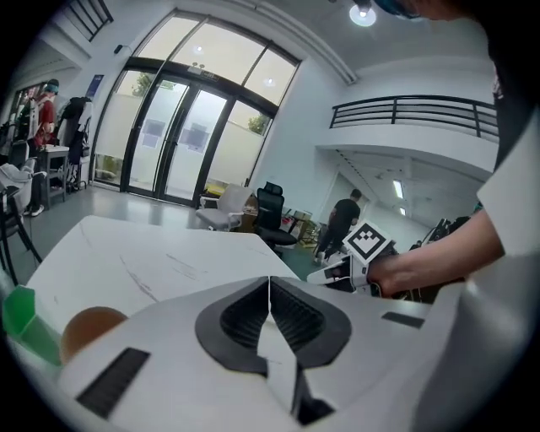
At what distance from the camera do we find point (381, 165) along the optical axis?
249.7 cm

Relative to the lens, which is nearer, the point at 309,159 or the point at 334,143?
the point at 334,143

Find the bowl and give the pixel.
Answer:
(92,326)

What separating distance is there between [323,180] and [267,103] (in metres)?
2.43

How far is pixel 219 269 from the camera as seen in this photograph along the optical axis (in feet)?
1.04

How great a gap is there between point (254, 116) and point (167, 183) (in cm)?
226.9

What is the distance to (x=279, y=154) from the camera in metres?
2.58

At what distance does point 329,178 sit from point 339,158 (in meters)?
0.71

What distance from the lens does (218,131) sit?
2122 millimetres

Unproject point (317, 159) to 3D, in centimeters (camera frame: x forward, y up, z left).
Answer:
(300.3, 143.6, -125.9)

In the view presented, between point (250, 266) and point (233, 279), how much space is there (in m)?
0.09

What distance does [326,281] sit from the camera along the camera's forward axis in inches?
9.00

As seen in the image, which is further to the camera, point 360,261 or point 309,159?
point 309,159

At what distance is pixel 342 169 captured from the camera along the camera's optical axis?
3.53m

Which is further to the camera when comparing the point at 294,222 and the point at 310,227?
the point at 310,227

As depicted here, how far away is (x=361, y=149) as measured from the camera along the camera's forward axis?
2056 millimetres

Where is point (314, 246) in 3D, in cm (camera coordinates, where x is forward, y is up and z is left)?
(359.6, -95.2, -135.3)

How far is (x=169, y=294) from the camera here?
0.611ft
